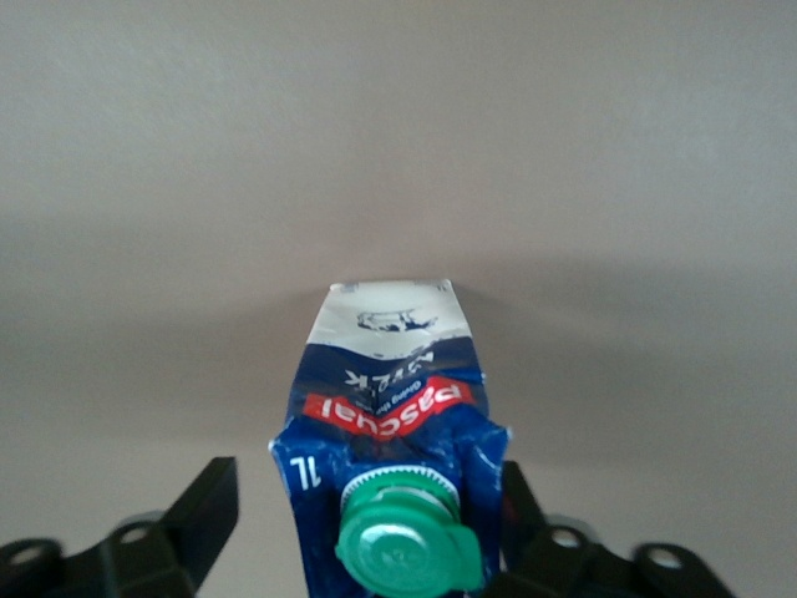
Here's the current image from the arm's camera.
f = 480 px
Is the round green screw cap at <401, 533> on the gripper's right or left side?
Right

